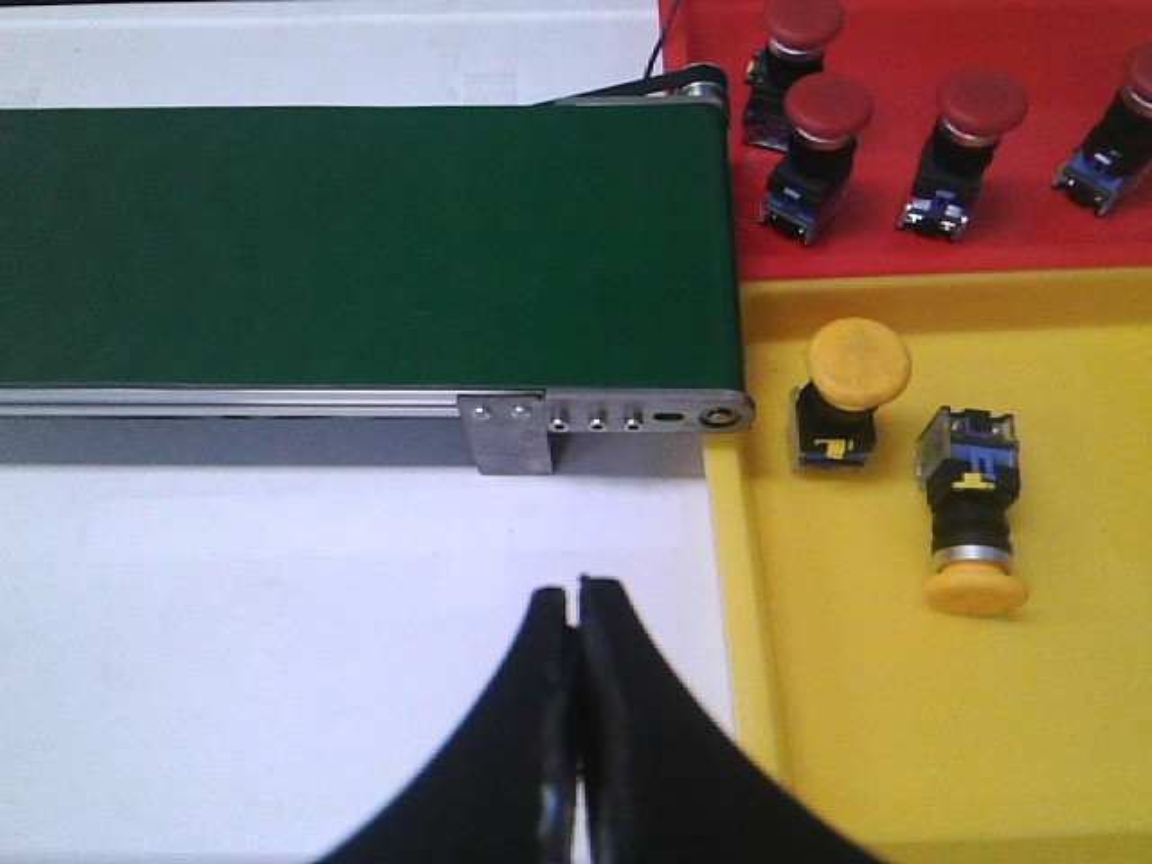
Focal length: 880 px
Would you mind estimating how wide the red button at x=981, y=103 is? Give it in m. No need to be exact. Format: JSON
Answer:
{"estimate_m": 0.04}
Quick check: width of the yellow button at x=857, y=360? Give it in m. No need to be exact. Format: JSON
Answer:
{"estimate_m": 0.04}
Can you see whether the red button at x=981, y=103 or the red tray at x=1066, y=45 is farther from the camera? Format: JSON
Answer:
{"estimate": "red tray"}
